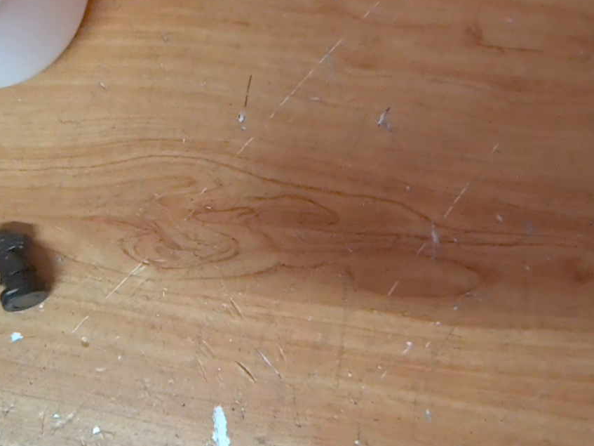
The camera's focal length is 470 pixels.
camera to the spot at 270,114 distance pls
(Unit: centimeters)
Its depth is about 18.2 centimeters.
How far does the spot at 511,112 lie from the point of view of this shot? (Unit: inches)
Estimated at 7.3 inches.
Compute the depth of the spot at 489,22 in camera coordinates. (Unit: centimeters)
Maybe 18.7 centimeters.
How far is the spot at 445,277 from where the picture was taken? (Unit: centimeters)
The spot at 445,277 sits about 18.2 centimeters away.
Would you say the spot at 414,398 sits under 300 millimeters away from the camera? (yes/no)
Yes
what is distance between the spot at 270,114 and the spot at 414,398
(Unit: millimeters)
Roughly 109 millimeters in a straight line.
